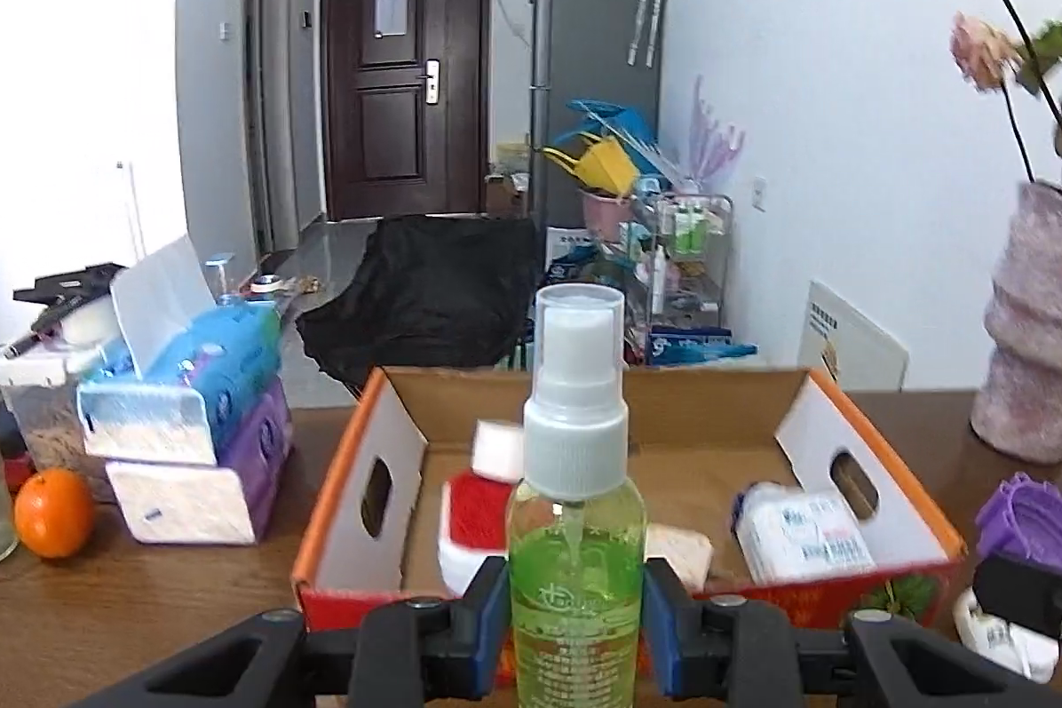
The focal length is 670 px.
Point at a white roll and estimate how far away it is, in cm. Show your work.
Location: (500, 449)
Endpoints: (494, 479), (503, 423)
Size in the image = √((503 - 494)² + (479 - 423)²) = 57 px
True size ≈ 2.9 cm
Distance = focal length × true size / size in the image = 670 × 2.9 / 57 = 34.1 cm
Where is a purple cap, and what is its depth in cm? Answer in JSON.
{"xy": [1040, 524], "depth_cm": 17.3}
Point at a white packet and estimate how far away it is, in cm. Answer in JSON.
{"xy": [804, 533], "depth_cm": 33.9}
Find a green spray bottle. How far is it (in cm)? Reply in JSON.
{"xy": [575, 600], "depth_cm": 13.0}
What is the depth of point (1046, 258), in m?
0.44
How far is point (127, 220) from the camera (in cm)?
215.3
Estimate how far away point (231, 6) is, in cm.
239.5
